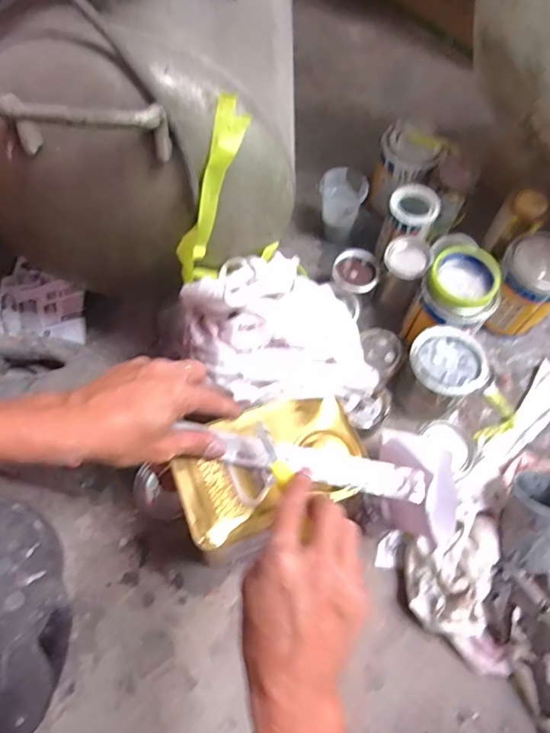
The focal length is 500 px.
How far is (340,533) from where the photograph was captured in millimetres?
350

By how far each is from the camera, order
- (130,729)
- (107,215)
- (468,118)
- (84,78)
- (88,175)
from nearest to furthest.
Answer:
(84,78) < (88,175) < (107,215) < (130,729) < (468,118)

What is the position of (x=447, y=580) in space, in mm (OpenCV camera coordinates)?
(208, 258, 601)

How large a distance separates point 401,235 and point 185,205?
41.1 cm

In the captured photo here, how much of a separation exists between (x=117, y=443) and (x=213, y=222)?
241 millimetres

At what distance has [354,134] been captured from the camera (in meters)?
1.049

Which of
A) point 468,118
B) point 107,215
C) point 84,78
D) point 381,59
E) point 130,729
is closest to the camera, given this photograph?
point 84,78

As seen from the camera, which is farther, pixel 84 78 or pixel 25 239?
pixel 25 239

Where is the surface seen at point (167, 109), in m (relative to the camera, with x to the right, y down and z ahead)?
(-0.088, -0.209, 0.406)

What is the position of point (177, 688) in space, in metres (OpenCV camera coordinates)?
(-0.114, 0.379, 0.589)

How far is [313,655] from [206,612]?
352 millimetres

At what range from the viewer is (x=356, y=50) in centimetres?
120.5

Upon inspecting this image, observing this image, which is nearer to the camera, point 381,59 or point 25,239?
point 25,239

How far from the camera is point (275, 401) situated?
1.545 feet

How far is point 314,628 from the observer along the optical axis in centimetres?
31.4

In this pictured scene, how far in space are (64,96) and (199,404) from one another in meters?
0.259

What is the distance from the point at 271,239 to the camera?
55.7 centimetres

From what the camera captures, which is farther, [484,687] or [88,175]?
[484,687]

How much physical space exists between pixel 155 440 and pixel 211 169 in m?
0.242

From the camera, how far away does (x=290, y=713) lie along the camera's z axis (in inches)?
11.53

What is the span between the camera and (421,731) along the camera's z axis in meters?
0.576

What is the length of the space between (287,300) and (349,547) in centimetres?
28.8

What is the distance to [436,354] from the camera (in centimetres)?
68.8
